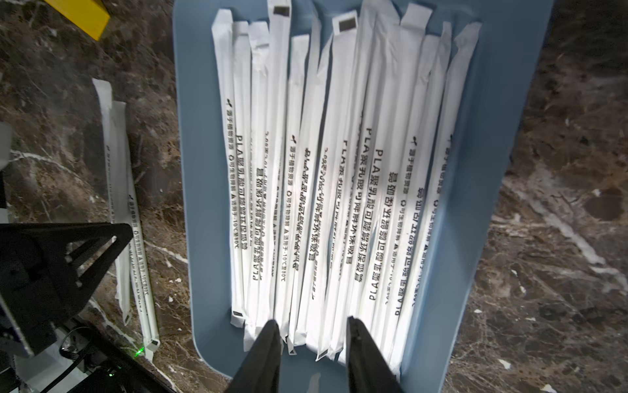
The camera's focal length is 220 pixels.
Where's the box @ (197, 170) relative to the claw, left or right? To reach the box @ (197, 170), the hand has to go left.
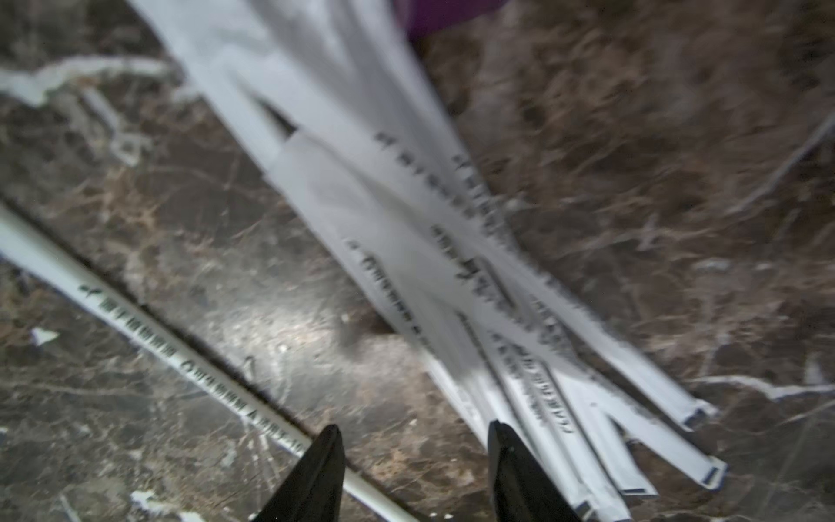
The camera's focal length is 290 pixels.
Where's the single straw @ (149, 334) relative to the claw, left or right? To reach the single straw @ (149, 334), the hand has to go left.
